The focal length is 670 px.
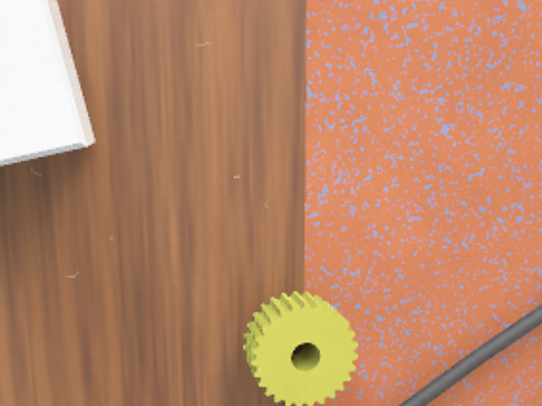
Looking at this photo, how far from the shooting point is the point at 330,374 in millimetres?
178

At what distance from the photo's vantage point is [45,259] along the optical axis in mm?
174

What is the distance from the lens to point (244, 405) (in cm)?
18.9

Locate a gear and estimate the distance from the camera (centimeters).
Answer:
(311,362), 18.1 centimeters

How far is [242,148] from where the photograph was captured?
181 mm

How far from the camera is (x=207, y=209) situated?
181 mm

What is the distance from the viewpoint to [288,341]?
0.175 meters

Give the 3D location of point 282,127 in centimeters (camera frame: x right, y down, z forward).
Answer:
(0.3, -2.0, 18.2)

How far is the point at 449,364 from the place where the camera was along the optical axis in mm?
201

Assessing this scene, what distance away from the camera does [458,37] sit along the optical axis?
19.0cm
